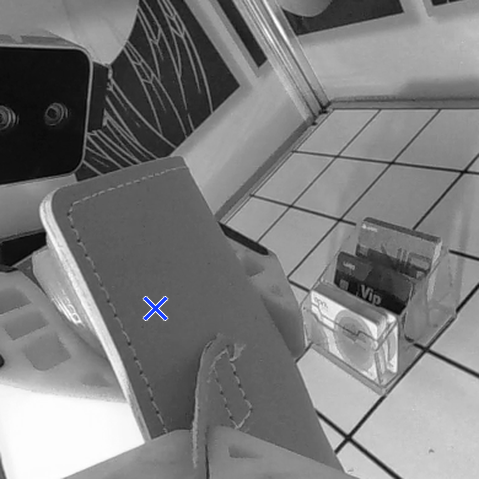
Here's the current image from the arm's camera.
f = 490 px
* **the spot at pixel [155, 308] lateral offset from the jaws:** left 1 centimeter
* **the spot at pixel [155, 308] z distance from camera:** 10 centimeters
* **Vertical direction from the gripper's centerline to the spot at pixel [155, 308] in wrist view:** up
